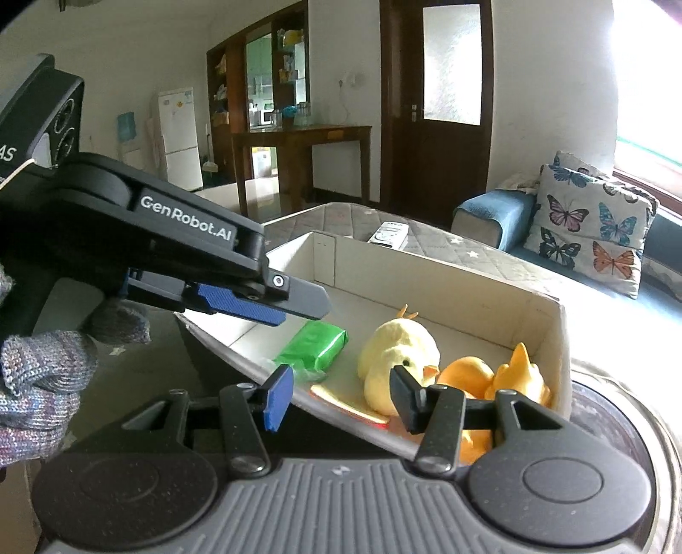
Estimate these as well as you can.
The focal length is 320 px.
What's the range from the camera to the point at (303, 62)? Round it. 2.5 metres
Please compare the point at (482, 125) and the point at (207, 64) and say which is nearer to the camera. the point at (482, 125)
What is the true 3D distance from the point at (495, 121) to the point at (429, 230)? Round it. 1.6 metres
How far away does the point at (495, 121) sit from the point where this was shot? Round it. 1.6 metres
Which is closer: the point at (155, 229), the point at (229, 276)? the point at (155, 229)
